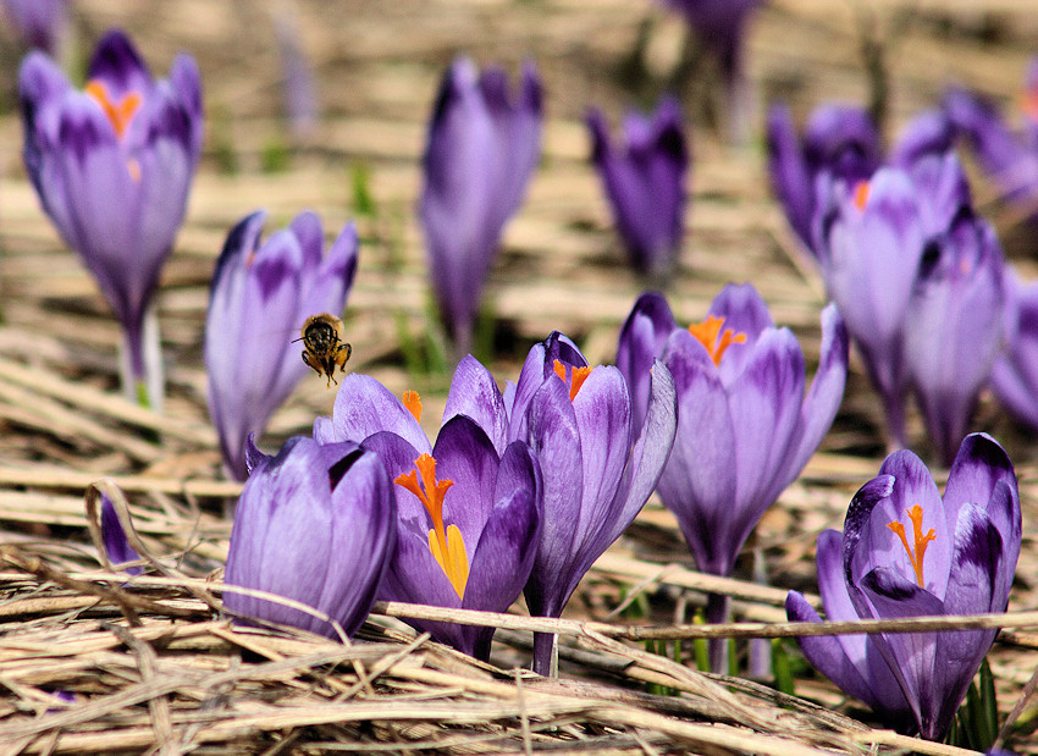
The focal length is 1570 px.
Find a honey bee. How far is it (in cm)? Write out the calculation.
Position in the image: (325, 346)
Edges: (316, 315), (336, 385)
Apparent span = sqrt((336 - 316)^2 + (385 - 315)^2) = 73 px
Real span: about 1.4 cm
Distance = focal length * real span / apparent span = 1570 * 1.4 / 73 = 30.1 cm
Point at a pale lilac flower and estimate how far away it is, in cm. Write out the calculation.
Position in the image: (114, 170)
Edges: (103, 38), (154, 401)
Apparent span = sqrt((154 - 103)^2 + (401 - 38)^2) = 367 px
Real span: about 8.1 cm
Distance = focal length * real span / apparent span = 1570 * 8.1 / 367 = 34.7 cm
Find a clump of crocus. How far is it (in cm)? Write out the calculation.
Position in the image: (730, 417)
Edges: (719, 666), (734, 288)
Apparent span = sqrt((734 - 719)^2 + (666 - 288)^2) = 378 px
Real span: about 6.7 cm
Distance = focal length * real span / apparent span = 1570 * 6.7 / 378 = 27.8 cm
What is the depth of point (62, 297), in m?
0.463
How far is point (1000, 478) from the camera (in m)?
0.256
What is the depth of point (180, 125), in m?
0.343
